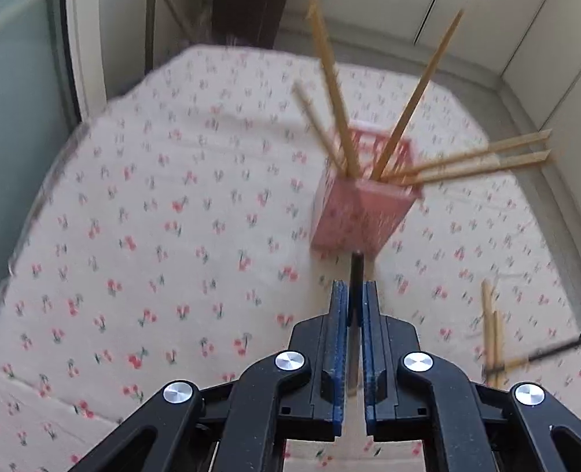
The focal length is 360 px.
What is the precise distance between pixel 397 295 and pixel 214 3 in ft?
3.178

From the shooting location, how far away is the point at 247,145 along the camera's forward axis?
0.407 m

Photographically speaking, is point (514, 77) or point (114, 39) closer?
point (114, 39)

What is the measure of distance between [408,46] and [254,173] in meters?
1.094

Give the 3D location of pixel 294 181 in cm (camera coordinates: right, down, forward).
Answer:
(0.4, -5.9, 38.8)

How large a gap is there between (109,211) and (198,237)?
0.323ft

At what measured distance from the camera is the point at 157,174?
36.1cm

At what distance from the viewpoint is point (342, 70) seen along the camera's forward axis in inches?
21.07

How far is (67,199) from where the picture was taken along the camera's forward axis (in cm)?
32.2

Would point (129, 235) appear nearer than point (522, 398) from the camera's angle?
No

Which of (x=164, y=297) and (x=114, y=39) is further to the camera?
(x=114, y=39)

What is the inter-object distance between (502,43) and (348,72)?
38.47 inches

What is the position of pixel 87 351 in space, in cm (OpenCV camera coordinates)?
(-16.9, 9.6, 24.7)

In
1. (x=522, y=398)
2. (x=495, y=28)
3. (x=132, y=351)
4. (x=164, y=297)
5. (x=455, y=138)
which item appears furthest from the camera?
(x=495, y=28)

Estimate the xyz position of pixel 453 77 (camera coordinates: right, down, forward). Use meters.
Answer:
(0.628, -0.626, 1.203)

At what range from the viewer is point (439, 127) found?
1.615ft

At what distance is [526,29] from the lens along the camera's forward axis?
96.0 centimetres

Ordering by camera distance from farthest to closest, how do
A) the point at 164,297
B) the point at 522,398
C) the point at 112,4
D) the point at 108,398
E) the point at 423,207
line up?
the point at 112,4 > the point at 423,207 > the point at 164,297 > the point at 108,398 > the point at 522,398

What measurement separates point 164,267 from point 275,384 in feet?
0.836

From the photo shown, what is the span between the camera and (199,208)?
34.7cm

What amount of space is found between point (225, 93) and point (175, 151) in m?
0.126

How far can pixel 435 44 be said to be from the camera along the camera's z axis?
111.3 centimetres

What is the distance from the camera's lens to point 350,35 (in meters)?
1.143
